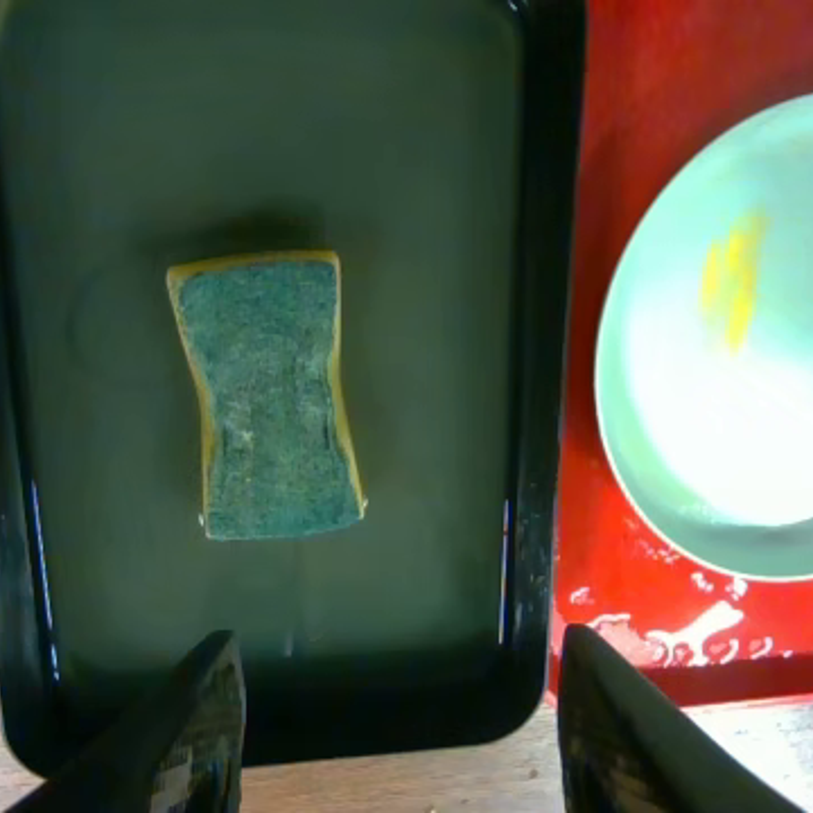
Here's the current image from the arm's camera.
If I'm looking through this camera, how far away is the green tray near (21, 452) in centimeters? Format: JSON
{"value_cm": 25.1}
How much further along its pointing direction must the tool tip go to reach the level of the yellow-and-green sponge in centimeters? Format: JSON
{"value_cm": 14.6}
What lateral offset separates the green tray from the gripper's fingertips in centimeters? Format: JSON Use signs: + is right.
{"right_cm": -13.2}
Which way should I jog the tool to line it up with the yellow-and-green sponge, left or right? Format: JSON
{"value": "left"}
